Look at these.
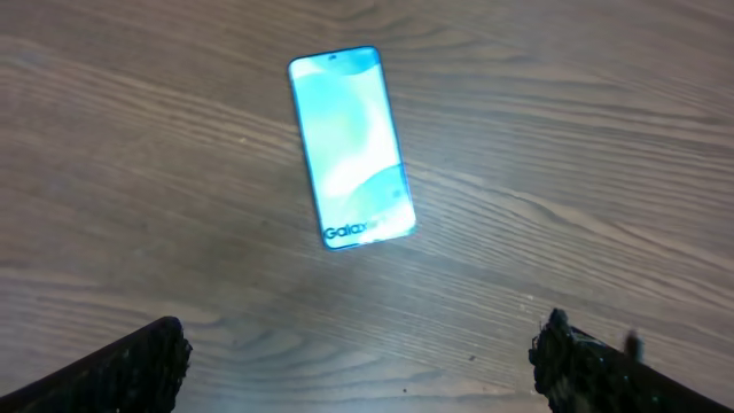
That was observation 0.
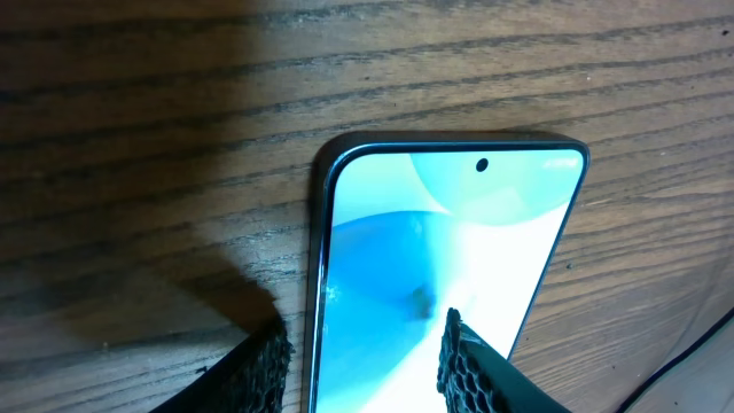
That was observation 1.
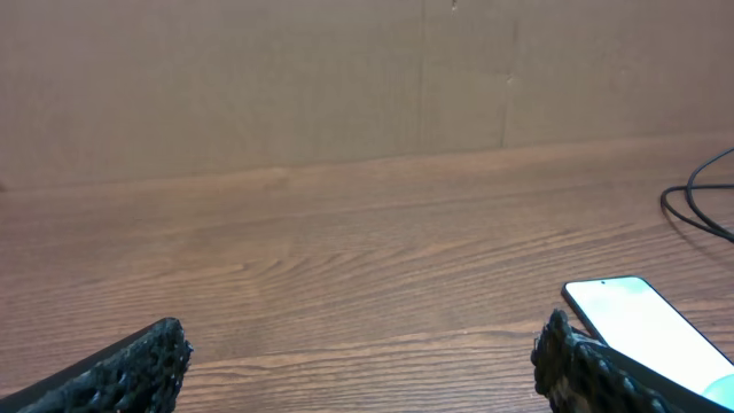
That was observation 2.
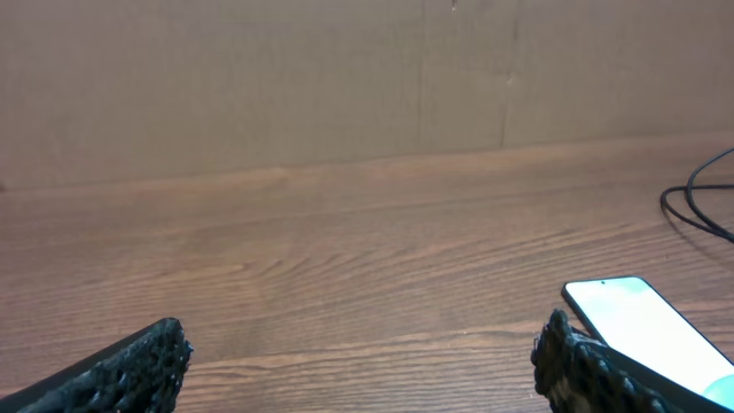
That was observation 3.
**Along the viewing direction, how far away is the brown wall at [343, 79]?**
0.569 m.

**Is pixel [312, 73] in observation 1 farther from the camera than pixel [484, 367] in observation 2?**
No.

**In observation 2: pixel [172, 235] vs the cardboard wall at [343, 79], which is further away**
The cardboard wall at [343, 79].

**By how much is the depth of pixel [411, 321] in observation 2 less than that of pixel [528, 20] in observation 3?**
0.238 m.

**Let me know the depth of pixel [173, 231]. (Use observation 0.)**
0.292 m.

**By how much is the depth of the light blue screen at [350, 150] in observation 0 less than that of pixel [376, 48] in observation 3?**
0.255 m.

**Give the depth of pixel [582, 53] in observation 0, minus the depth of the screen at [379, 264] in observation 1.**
0.239 m.

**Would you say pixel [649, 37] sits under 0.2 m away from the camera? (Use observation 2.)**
No.

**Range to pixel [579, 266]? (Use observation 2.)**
0.367 m.

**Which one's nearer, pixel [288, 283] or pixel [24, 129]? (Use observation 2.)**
Pixel [288, 283].

